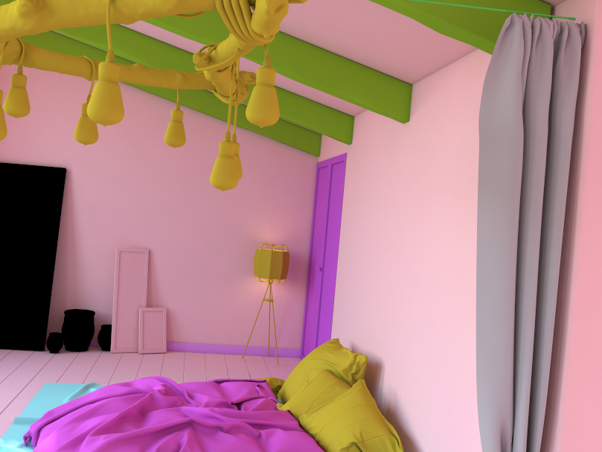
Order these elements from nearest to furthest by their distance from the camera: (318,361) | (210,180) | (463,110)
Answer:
(210,180)
(463,110)
(318,361)

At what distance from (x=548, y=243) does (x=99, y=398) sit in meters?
3.60

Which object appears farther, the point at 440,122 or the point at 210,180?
the point at 440,122

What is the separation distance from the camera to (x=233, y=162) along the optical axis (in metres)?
2.34

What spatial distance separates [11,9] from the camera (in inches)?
75.3

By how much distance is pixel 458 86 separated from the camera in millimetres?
4136

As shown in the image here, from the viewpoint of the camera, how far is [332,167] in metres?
7.77

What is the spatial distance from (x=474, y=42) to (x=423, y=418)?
94.1 inches

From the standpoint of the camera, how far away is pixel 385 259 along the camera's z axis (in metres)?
5.36

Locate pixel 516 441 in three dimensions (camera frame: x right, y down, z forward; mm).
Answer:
(909, 909, 2814)

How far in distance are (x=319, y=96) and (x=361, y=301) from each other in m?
2.04

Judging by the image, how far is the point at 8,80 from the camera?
802 cm

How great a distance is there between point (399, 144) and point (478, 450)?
2.53 metres

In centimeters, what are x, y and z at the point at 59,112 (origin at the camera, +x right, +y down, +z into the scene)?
(-300, -141, 812)

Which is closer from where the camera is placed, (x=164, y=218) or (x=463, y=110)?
(x=463, y=110)

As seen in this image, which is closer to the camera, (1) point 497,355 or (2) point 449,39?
(1) point 497,355

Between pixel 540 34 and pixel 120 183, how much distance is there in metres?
6.41

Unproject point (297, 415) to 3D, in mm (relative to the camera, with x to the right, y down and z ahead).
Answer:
(-28, 1402, 4913)

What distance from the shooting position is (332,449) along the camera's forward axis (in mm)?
4379

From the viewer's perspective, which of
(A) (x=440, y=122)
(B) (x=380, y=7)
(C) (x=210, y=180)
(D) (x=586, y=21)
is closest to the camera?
(C) (x=210, y=180)

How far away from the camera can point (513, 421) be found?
9.29 feet

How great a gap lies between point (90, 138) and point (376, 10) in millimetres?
1926

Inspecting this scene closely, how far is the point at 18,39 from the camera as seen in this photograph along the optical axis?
2.65 meters
